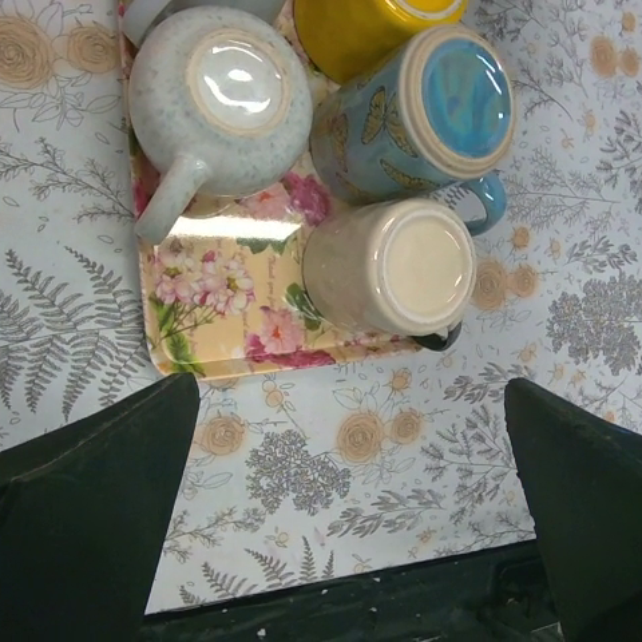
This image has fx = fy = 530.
How far in front of the end effector tip, along its axis, is the floral tray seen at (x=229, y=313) in millimetres? Roughly is fine.
146mm

how far the yellow mug seen at (x=345, y=34) from gripper fingers
I need it in millimetres. Roughly is fine.
268mm

How far do the arm's fingertips sit from the speckled white mug seen at (x=218, y=92) in millimetres? Roughly is fine.
178mm

Give the horizontal offset in the image from the fingertips to the floral tray. I need it in millimetres. Roughly is fine.
82mm left

